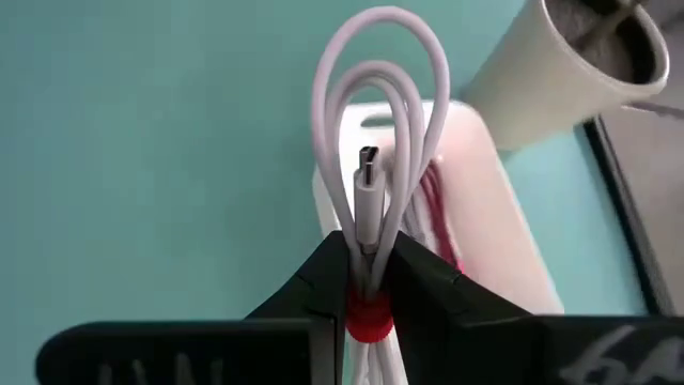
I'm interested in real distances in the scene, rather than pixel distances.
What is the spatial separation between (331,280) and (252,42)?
0.33m

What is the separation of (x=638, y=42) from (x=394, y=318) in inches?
14.08

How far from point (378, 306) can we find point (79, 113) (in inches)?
11.52

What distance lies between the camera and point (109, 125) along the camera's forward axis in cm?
27.3

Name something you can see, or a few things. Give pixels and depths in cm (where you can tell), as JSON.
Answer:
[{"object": "USB-C plug", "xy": [367, 175], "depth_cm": 9.1}, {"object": "red tie", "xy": [367, 320]}]

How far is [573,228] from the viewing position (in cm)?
36.7

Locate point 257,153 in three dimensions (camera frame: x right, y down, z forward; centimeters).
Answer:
(-7.2, -3.2, 30.0)

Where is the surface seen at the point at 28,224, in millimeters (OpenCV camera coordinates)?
(-213, 23, 234)

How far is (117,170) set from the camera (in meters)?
0.26

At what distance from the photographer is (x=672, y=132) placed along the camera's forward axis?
45.6 centimetres

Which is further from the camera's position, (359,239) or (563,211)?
(563,211)

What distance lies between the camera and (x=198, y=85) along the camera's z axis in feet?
1.01

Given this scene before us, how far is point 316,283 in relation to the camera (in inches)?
2.75

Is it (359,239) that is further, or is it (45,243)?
(45,243)

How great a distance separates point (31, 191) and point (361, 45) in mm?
318

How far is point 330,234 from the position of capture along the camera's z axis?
0.10 metres

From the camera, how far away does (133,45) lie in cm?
30.4

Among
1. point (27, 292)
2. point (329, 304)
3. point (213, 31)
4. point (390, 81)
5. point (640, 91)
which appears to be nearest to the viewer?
point (329, 304)
